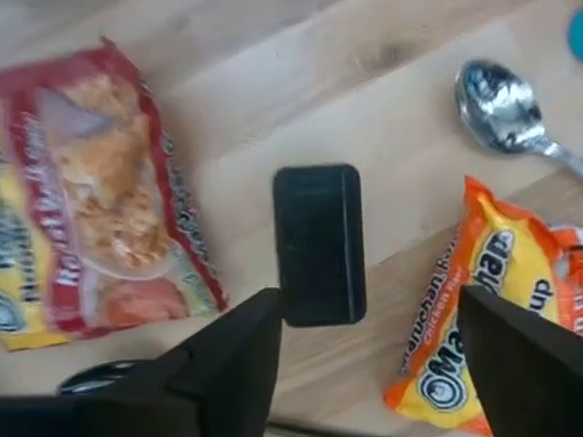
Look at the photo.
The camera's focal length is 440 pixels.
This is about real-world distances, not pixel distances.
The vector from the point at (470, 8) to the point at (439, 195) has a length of 98 mm.
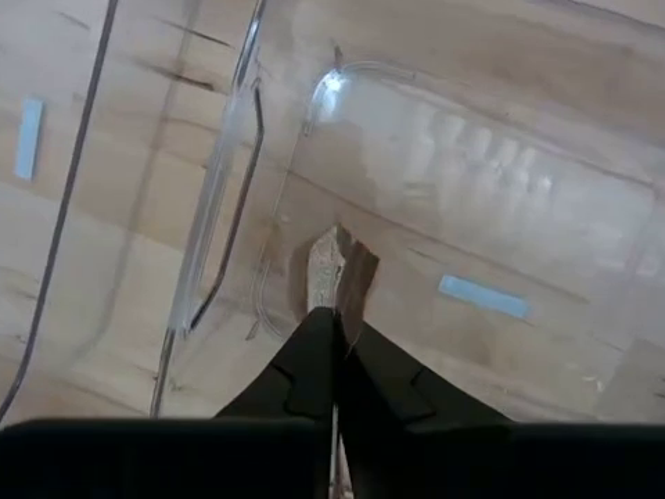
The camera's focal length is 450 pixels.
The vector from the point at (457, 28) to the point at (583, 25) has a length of 54 mm.
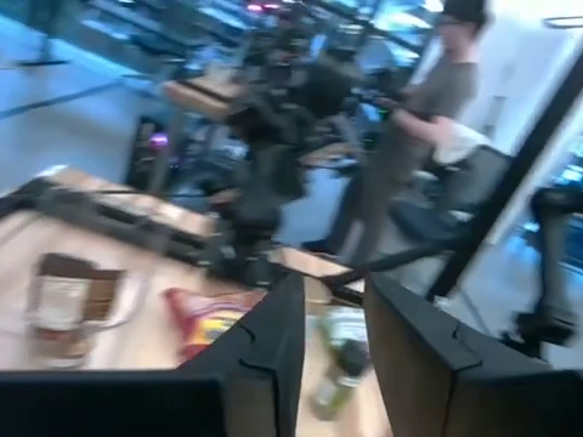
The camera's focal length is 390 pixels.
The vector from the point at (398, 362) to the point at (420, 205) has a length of 2897 mm.
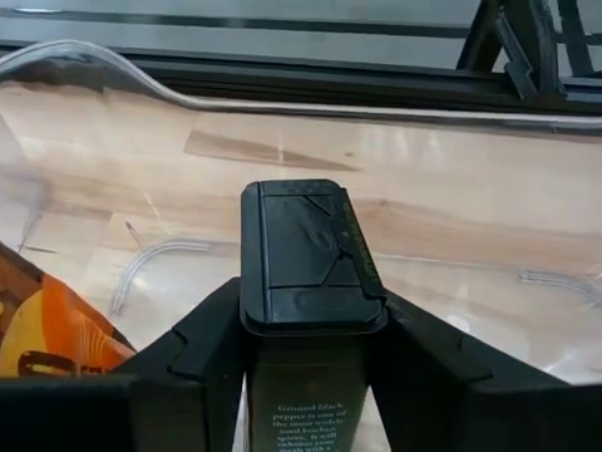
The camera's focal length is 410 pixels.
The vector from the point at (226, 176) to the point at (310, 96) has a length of 75 mm.
